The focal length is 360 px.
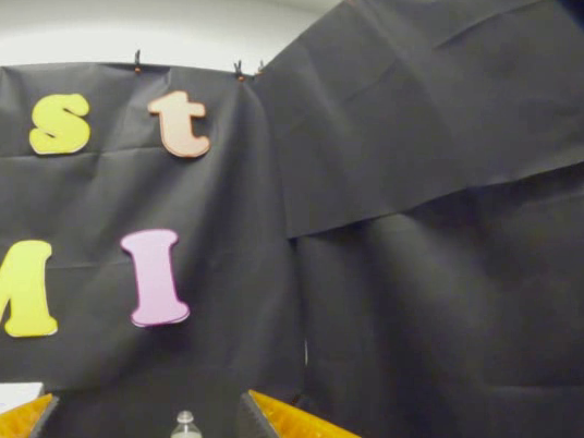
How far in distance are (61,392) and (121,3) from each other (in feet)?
6.089

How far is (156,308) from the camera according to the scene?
851 millimetres

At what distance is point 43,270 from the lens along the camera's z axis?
2.417ft

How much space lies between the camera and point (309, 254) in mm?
1012

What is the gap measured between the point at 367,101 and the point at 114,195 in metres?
0.769

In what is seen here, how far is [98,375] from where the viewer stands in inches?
28.05

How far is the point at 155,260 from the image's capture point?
89.1cm

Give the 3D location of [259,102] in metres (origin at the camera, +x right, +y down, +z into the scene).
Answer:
(-0.085, -0.485, 1.242)

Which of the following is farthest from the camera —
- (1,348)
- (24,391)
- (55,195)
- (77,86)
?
(77,86)

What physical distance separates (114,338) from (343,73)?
3.451 ft

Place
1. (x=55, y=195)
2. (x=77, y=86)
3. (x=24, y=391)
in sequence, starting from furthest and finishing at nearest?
(x=77, y=86) > (x=55, y=195) > (x=24, y=391)

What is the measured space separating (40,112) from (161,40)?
2.315 ft

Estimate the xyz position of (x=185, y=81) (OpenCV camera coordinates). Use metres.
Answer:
(-0.339, -0.588, 1.166)

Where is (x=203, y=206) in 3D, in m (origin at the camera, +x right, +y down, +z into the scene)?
(-0.257, -0.042, 0.994)

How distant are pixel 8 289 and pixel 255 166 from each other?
2.846 ft

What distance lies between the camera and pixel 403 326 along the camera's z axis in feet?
2.443

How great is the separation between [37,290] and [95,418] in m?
0.445

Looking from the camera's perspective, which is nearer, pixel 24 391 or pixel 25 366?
pixel 24 391

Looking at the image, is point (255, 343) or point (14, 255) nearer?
point (14, 255)

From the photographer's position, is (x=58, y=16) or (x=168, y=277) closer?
(x=168, y=277)

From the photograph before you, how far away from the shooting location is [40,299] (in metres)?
0.710

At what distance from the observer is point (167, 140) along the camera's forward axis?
1.031 m

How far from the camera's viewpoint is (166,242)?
922mm
